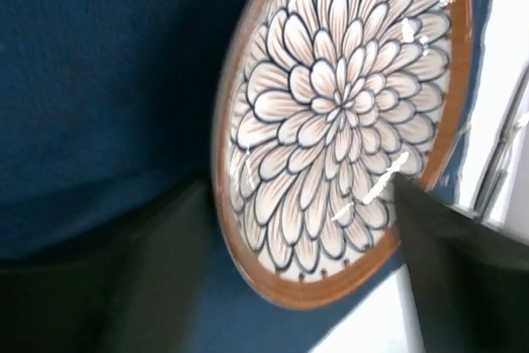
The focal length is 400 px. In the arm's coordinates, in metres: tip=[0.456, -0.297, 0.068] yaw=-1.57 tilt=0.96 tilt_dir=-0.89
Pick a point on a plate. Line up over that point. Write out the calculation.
Plate: pixel (342, 91)
Going straight down, the gripper lands at: (245, 155)
Offset right in the picture ≈ 0.070 m
Offset up in the picture ≈ 0.014 m
Picture right, in the arm's axes = (cos(yaw), sin(yaw)) = (cos(-1.57), sin(-1.57)) = (0.001, -1.000)
Picture up, in the arm's axes = (-sin(yaw), cos(yaw)) = (1.000, 0.001)
Move = offset right × picture right + offset up × picture up = 0.070 × (0.001, -1.000) + 0.014 × (1.000, 0.001) = (0.014, -0.070) m
Goal = tip + move = (0.456, -0.297) + (0.014, -0.070) = (0.470, -0.367) m
Length of the move = √(0.014² + (-0.070)²) = 0.071 m
Lined up already (within 0.02 m)? 0.071 ≥ 0.02, so no
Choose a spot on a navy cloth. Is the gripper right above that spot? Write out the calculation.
Navy cloth: pixel (108, 49)
Going straight down, the gripper lands at: (245, 155)
Offset right in the picture ≈ -0.045 m
Offset up in the picture ≈ 0.050 m
Picture right, in the arm's axes = (cos(yaw), sin(yaw)) = (cos(-1.57), sin(-1.57)) = (0.001, -1.000)
Picture up, in the arm's axes = (-sin(yaw), cos(yaw)) = (1.000, 0.001)
Move = offset right × picture right + offset up × picture up = -0.045 × (0.001, -1.000) + 0.050 × (1.000, 0.001) = (0.050, 0.045) m
Goal = tip + move = (0.456, -0.297) + (0.050, 0.045) = (0.506, -0.252) m
Length of the move = √(0.050² + 0.045²) = 0.067 m
Lined up (within 0.02 m)? 0.067 ≥ 0.02, so no
